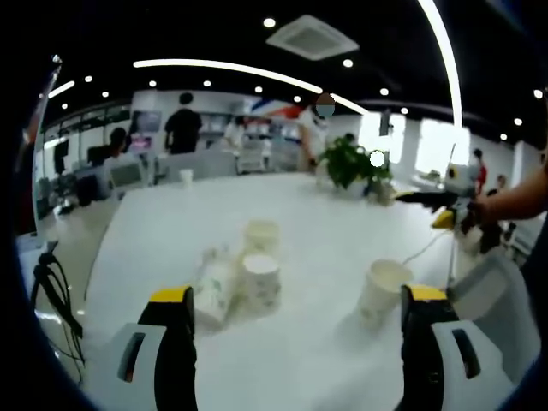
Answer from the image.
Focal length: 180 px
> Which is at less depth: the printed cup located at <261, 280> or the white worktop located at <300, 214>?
The printed cup
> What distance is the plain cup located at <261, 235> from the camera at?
32.3 cm
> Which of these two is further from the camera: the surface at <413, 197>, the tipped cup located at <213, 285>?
The surface at <413, 197>
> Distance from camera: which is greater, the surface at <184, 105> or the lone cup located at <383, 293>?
The surface at <184, 105>
